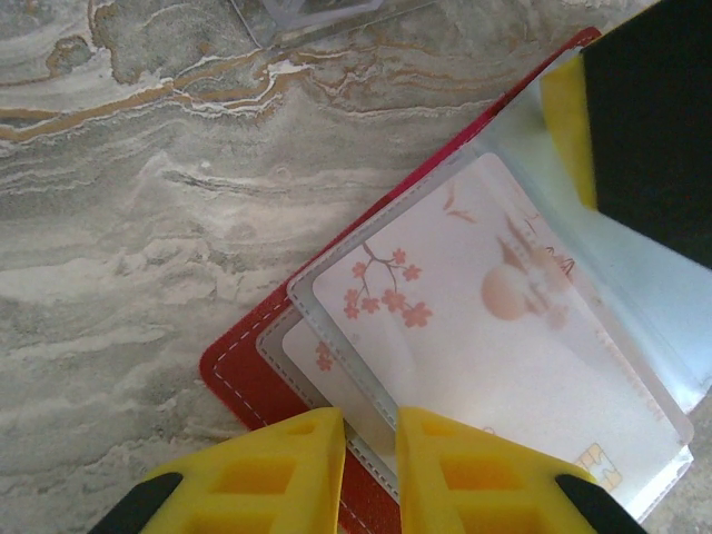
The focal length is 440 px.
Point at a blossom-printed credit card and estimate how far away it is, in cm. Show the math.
Position in the image: (463, 303)
Opposite edges: (397, 217), (574, 461)
Size in the image = √((574 − 397)² + (461 − 217)²) = 301 px
Physical size ≈ 7.1 cm
Distance from the camera = focal length × physical size ÷ size in the image = 440 × 7.1 ÷ 301 = 10.4 cm
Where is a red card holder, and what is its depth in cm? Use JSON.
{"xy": [234, 369], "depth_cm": 9.2}
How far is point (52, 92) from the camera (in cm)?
8.9
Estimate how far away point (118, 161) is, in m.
0.09
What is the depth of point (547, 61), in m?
0.14
